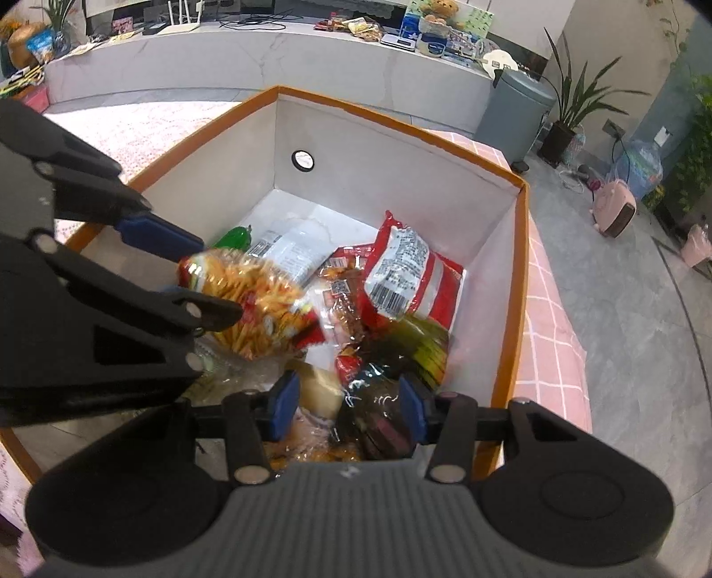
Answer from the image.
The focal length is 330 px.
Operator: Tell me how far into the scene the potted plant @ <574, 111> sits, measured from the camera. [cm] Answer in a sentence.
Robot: I'd say 114.3 cm.
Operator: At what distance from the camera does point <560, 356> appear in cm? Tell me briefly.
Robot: Close to 25.3 cm.
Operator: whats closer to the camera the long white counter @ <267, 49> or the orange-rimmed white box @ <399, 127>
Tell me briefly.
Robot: The orange-rimmed white box, by the look of it.
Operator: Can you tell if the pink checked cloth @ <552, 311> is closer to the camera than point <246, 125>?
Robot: nope
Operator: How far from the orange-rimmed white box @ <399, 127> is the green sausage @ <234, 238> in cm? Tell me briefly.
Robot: Best guess: 15.5 cm.
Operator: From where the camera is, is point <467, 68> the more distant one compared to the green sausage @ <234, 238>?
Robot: yep
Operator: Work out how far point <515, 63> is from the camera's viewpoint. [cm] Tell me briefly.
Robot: Roughly 103.1 cm from the viewpoint.
